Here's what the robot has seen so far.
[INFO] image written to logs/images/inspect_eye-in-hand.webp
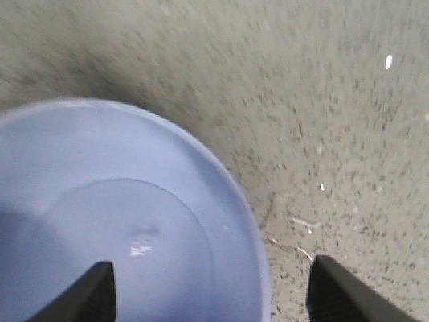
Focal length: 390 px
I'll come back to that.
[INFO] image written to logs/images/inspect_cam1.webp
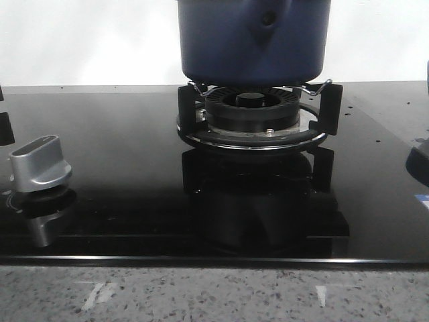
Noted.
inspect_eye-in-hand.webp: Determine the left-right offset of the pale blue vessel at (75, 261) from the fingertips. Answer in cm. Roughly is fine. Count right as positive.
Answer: -7
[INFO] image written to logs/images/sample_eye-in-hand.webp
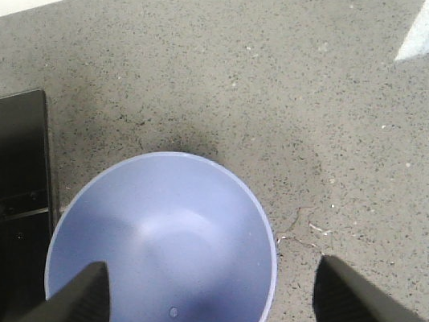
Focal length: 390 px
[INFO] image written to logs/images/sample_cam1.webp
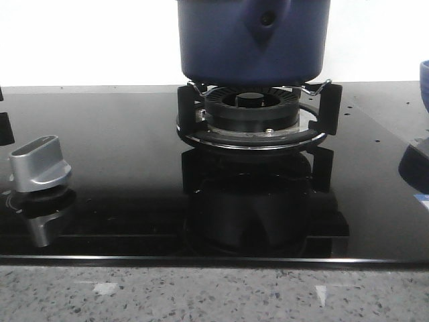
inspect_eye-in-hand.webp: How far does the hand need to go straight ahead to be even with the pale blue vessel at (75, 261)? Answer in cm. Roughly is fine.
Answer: 8
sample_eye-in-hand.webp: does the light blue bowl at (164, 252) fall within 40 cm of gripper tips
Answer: Yes
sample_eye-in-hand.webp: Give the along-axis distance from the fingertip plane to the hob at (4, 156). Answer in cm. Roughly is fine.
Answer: 26
